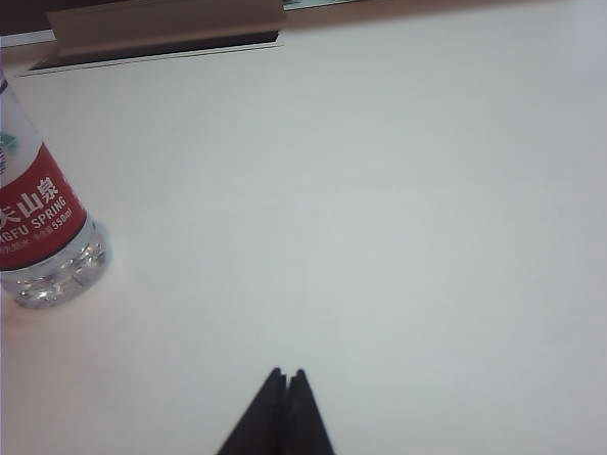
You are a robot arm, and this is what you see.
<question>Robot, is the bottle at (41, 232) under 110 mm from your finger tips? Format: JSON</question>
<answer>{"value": false}</answer>
